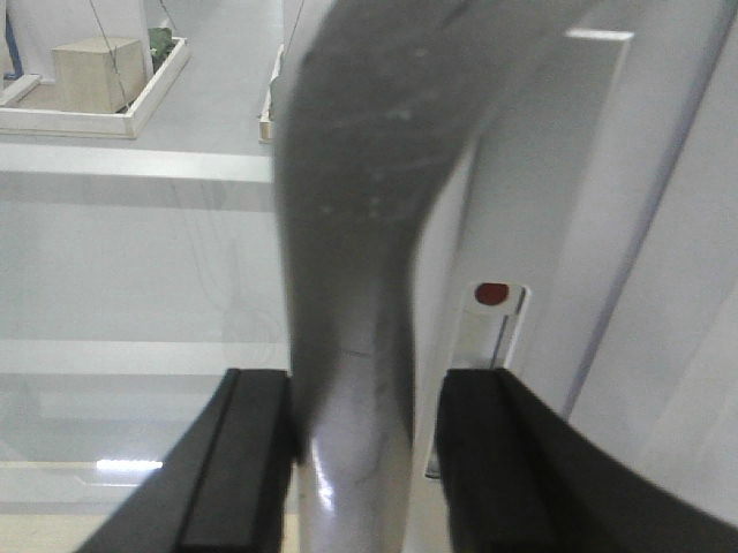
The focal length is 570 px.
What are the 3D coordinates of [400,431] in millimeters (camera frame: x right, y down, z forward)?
(5, 27, 92)

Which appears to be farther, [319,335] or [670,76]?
[670,76]

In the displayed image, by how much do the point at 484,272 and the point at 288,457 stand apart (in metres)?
0.10

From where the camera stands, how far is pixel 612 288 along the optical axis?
226 mm

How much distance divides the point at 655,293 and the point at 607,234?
0.03 meters

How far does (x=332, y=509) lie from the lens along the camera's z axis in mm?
98

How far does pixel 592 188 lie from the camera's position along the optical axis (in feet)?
0.68

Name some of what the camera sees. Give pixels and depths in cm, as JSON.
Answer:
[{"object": "handle", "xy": [359, 230], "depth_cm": 6.4}]

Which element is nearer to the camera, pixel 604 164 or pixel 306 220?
pixel 306 220

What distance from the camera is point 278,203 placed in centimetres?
6.5

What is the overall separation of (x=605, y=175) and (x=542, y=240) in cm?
6.0

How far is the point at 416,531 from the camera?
26.5 centimetres

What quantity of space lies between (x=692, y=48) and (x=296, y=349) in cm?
16.8

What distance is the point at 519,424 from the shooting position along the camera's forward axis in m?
0.09

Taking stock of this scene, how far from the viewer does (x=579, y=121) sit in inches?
5.60

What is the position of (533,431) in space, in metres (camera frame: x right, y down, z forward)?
(0.023, 0.024, 0.082)

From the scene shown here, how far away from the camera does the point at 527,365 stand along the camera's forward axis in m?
0.25

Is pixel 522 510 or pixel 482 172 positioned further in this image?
pixel 482 172
